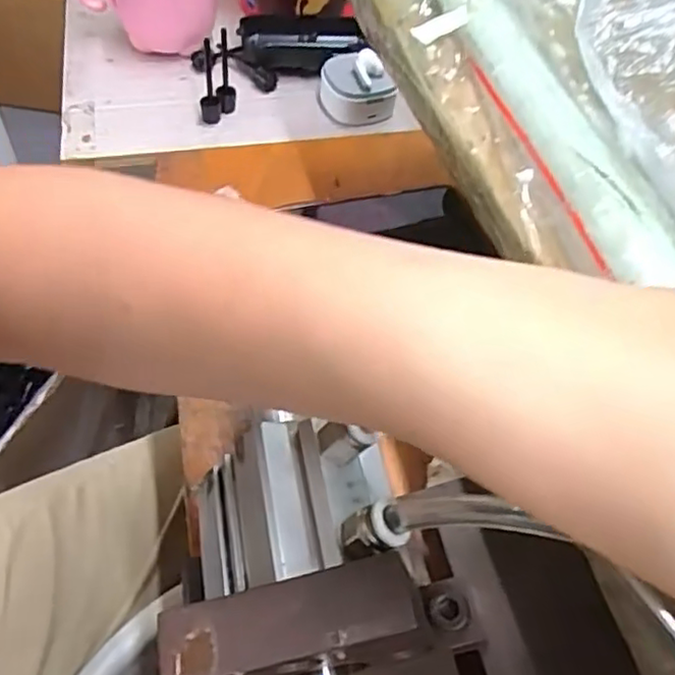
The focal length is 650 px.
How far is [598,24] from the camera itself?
249mm

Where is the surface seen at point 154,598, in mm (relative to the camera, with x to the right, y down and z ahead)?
(-123, 171, 442)

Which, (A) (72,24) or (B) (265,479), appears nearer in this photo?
(B) (265,479)

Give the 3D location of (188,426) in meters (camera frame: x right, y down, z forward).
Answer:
(-0.074, 0.043, 0.322)

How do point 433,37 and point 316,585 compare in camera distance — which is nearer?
point 316,585

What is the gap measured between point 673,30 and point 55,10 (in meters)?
1.28

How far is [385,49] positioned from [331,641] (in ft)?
0.78

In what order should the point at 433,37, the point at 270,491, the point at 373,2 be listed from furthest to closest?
the point at 373,2, the point at 433,37, the point at 270,491

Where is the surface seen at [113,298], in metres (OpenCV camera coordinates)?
(-0.060, -0.011, 0.169)

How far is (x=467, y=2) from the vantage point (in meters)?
0.27

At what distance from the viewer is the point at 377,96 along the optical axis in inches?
17.64

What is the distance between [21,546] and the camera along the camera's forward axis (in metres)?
0.40

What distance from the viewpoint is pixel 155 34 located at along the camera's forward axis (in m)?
0.53

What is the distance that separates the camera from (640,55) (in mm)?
245

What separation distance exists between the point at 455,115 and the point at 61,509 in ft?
1.15

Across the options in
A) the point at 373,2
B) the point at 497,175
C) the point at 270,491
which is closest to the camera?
the point at 270,491

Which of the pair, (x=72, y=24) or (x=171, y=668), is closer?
(x=171, y=668)

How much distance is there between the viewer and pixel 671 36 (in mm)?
243

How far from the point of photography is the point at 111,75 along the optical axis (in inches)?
18.74

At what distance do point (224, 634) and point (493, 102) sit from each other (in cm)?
20.4

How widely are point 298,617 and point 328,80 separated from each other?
1.254ft

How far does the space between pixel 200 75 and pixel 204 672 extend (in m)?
0.43

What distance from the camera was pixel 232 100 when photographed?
1.463 feet
